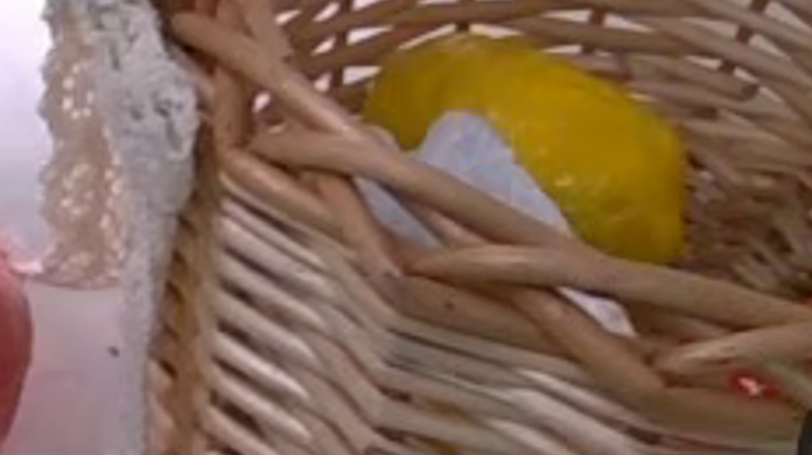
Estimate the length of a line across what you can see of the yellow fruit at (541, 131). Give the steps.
Physical size: about 6.5 cm
Edge pixels: (397, 57), (683, 205)
Size in pixels = sqrt((683 - 397)^2 + (205 - 57)^2) = 322 px
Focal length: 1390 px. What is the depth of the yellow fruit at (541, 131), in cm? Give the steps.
Depth = focal length * physical size / size in pixels = 1390 * 6.5 / 322 = 28.1 cm
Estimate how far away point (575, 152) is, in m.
0.27
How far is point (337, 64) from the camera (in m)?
0.29
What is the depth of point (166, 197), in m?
0.20
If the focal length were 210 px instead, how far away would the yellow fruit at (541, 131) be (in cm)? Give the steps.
Depth = focal length * physical size / size in pixels = 210 * 6.5 / 322 = 4.2 cm
